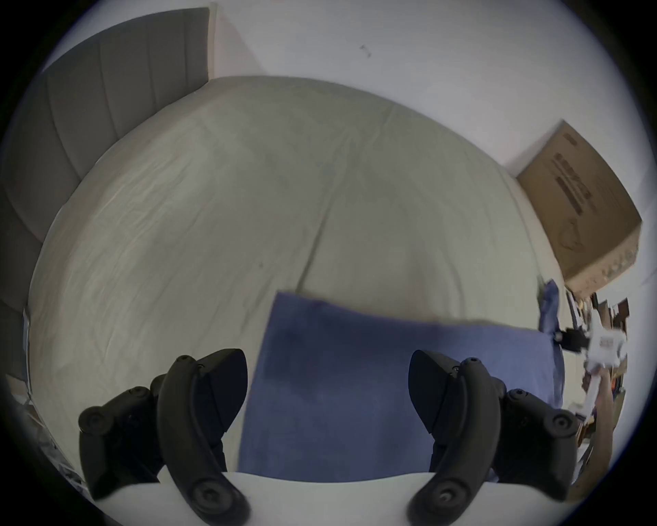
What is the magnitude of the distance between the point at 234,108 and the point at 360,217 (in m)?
0.364

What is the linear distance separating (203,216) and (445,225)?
0.294 metres

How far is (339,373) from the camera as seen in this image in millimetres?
129

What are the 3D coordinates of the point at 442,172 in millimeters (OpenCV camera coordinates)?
(226, -181, 315)

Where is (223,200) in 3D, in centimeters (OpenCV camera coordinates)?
(-10.9, -6.5, 17.6)

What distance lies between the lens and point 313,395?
0.118 metres

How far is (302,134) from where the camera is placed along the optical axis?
263mm

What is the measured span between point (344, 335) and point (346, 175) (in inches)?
7.43

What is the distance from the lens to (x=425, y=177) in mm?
283

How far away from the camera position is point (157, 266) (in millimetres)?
131

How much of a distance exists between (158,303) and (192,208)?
0.332 feet

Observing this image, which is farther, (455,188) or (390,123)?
(390,123)

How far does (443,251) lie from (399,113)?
515mm

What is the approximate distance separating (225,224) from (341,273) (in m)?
0.117

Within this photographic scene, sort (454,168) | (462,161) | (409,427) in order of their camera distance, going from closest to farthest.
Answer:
(409,427)
(454,168)
(462,161)

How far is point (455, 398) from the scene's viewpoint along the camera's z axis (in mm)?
52

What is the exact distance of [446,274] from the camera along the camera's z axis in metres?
0.195

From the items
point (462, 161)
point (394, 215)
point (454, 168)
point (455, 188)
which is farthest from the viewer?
point (462, 161)

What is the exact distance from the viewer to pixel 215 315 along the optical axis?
0.422 ft

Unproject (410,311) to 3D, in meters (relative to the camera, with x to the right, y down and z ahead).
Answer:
(0.074, 0.043, 0.165)

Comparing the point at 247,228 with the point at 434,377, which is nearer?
the point at 434,377

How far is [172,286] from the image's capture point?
12.8 cm
